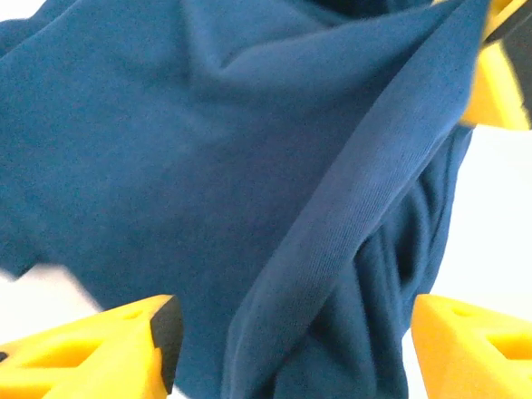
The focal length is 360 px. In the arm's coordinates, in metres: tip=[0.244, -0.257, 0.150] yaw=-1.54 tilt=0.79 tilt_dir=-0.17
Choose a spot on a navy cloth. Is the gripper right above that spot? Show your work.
Navy cloth: pixel (232, 138)
Where the gripper would land: (288, 312)
Gap right in the picture: about -0.018 m
Gap up in the picture: about 0.088 m
Picture right, in the arm's axes = (cos(yaw), sin(yaw)) = (cos(-1.54), sin(-1.54)) = (0.031, -1.000)
Picture up, in the arm's axes = (-sin(yaw), cos(yaw)) = (1.000, 0.031)
Move = gap right * picture right + gap up * picture up = -0.018 * (0.031, -1.000) + 0.088 * (1.000, 0.031) = (0.087, 0.021) m
New position = tip + move = (0.244, -0.257) + (0.087, 0.021) = (0.331, -0.236) m
Distance to move = sqrt(0.087^2 + 0.021^2) = 0.089 m
Lined up (within 0.02 m)? 0.089 >= 0.02, so no
